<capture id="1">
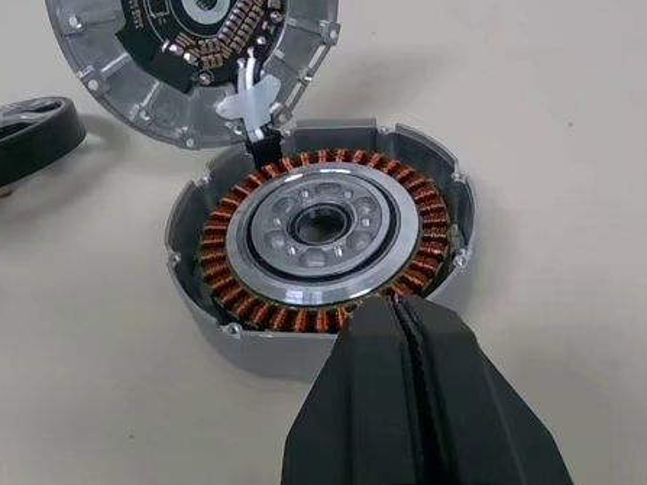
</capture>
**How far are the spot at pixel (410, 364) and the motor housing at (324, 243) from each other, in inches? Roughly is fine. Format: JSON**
{"result_in": 4}

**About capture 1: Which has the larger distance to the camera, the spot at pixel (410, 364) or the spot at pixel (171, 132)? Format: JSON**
{"result": "spot at pixel (171, 132)"}

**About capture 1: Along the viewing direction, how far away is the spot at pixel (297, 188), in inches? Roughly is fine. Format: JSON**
{"result_in": 7}

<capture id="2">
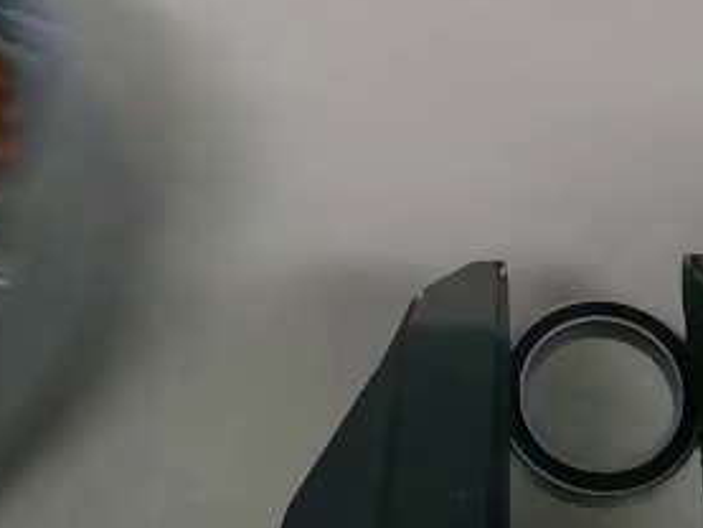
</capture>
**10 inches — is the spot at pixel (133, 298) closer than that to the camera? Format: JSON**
{"result": true}

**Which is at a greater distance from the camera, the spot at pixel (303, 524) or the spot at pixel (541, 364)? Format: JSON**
{"result": "spot at pixel (541, 364)"}

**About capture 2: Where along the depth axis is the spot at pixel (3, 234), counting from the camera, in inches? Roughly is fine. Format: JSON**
{"result_in": 4}

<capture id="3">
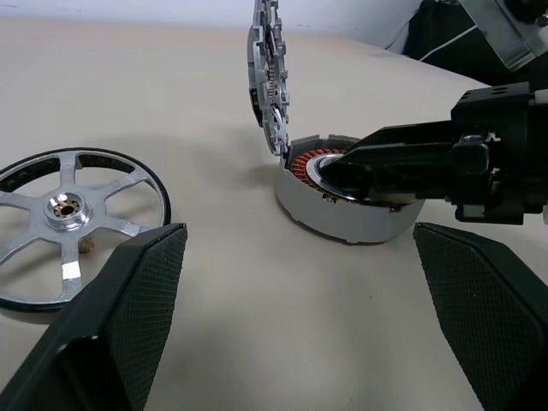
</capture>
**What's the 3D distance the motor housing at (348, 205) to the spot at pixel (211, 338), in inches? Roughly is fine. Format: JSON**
{"result_in": 4}

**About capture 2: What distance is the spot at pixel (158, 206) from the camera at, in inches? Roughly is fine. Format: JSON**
{"result_in": 5}

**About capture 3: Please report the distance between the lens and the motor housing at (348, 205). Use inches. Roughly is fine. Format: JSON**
{"result_in": 7}

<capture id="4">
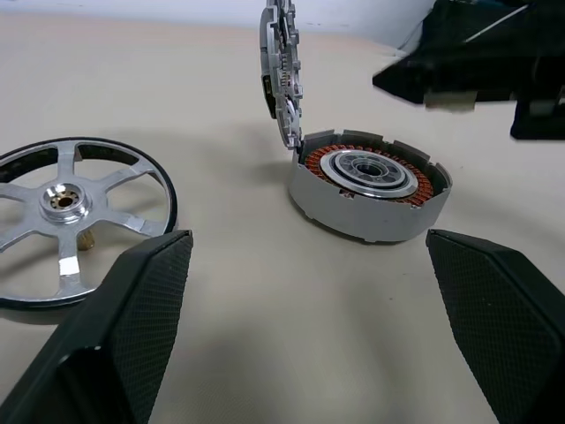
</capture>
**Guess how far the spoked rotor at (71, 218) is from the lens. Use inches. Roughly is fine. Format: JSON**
{"result_in": 5}

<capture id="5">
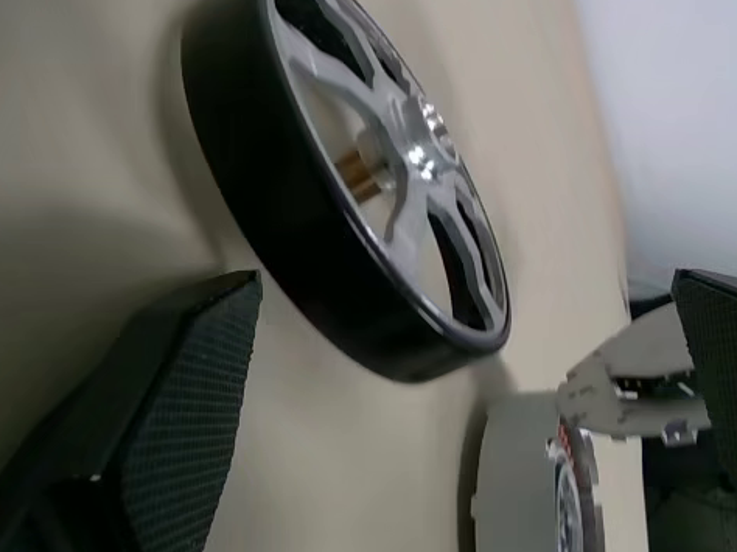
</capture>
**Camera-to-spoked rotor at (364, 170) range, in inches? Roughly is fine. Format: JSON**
{"result_in": 5}

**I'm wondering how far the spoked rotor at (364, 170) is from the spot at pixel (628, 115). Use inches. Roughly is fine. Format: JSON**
{"result_in": 29}

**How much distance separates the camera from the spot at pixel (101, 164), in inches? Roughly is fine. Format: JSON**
{"result_in": 3}

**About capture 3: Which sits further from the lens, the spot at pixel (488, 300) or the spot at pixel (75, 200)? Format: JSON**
{"result": "spot at pixel (75, 200)"}

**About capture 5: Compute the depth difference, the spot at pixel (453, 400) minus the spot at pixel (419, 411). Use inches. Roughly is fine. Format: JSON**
{"result_in": 1}

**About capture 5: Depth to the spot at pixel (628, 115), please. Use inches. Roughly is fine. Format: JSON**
{"result_in": 29}

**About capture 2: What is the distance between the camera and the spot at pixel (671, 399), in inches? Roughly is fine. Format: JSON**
{"result_in": 4}

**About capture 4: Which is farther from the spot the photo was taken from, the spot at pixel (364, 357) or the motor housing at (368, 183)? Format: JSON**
{"result": "motor housing at (368, 183)"}

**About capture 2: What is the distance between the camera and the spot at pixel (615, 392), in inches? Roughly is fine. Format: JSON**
{"result_in": 4}

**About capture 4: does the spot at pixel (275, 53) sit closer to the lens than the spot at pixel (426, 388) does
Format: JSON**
{"result": false}

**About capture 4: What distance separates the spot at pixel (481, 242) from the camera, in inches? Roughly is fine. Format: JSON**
{"result_in": 3}

